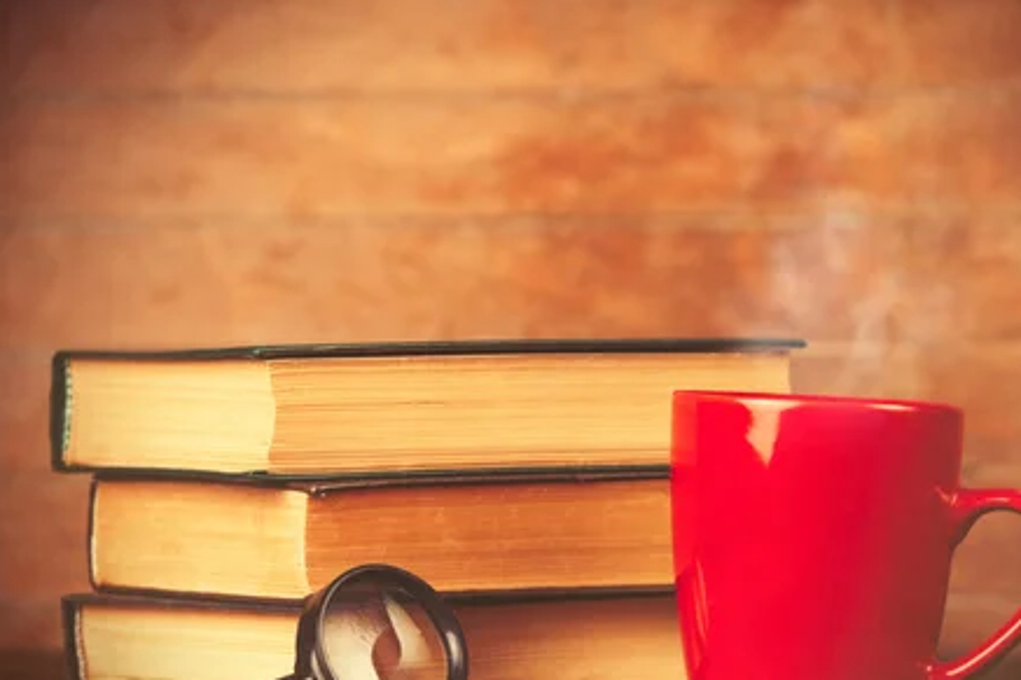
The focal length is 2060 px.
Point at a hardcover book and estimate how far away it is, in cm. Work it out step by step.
Pixel: (389, 403)
Endpoints: (52, 417), (788, 389)
Apparent size = sqrt((788 - 52)^2 + (417 - 389)^2) = 737 px
Physical size ≈ 22.4 cm
Distance from the camera = focal length * physical size / apparent size = 2060 * 22.4 / 737 = 62.6 cm
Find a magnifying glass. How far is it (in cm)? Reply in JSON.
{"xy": [356, 664], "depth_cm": 60.2}
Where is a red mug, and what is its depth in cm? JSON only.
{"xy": [825, 564], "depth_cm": 57.1}
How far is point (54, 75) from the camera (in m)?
0.760
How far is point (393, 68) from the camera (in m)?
0.755
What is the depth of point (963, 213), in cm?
75.0
